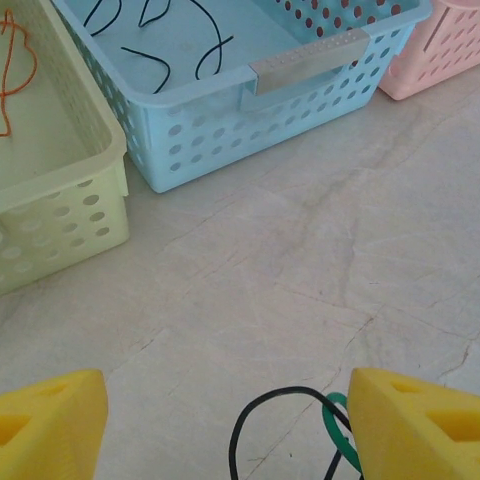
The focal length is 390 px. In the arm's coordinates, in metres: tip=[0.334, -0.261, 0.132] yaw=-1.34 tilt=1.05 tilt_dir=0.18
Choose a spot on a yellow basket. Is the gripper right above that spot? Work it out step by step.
Yellow basket: pixel (23, 205)
Going straight down, the gripper lands at: (207, 446)
Gap right in the image ≈ -0.077 m
Gap up in the image ≈ 0.076 m
Image right, in the arm's axes = (cos(yaw), sin(yaw)) = (cos(-1.34), sin(-1.34)) = (0.229, -0.973)
Image up, in the arm's axes = (-sin(yaw), cos(yaw)) = (0.973, 0.229)
Move = gap right × image right + gap up × image up = -0.077 × (0.229, -0.973) + 0.076 × (0.973, 0.229) = (0.056, 0.092) m
Goal = tip + move = (0.334, -0.261) + (0.056, 0.092) = (0.390, -0.169) m
Length of the move = √(0.056² + 0.092²) = 0.108 m
Lined up (within 0.02 m)? 0.108 ≥ 0.02, so no
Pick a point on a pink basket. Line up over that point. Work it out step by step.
Pink basket: pixel (465, 32)
Going straight down, the gripper lands at: (207, 446)
Gap right in the image ≈ 0.181 m
Gap up in the image ≈ 0.259 m
Image right, in the arm's axes = (cos(yaw), sin(yaw)) = (cos(-1.34), sin(-1.34)) = (0.229, -0.973)
Image up, in the arm's axes = (-sin(yaw), cos(yaw)) = (0.973, 0.229)
Move = gap right × image right + gap up × image up = 0.181 × (0.229, -0.973) + 0.259 × (0.973, 0.229) = (0.293, -0.117) m
Goal = tip + move = (0.334, -0.261) + (0.293, -0.117) = (0.627, -0.378) m
Length of the move = √(0.293² + (-0.117)²) = 0.315 m
Lined up before moving (within 0.02 m)? 0.315 ≥ 0.02, so no
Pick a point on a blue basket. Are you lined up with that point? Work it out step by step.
Blue basket: pixel (305, 62)
Going straight down, the gripper lands at: (207, 446)
Gap right in the image ≈ 0.047 m
Gap up in the image ≈ 0.172 m
Image right, in the arm's axes = (cos(yaw), sin(yaw)) = (cos(-1.34), sin(-1.34)) = (0.229, -0.973)
Image up, in the arm's axes = (-sin(yaw), cos(yaw)) = (0.973, 0.229)
Move = gap right × image right + gap up × image up = 0.047 × (0.229, -0.973) + 0.172 × (0.973, 0.229) = (0.178, -0.006) m
Goal = tip + move = (0.334, -0.261) + (0.178, -0.006) = (0.512, -0.267) m
Length of the move = √(0.178² + (-0.006)²) = 0.178 m
Lined up (within 0.02 m)? 0.178 ≥ 0.02, so no
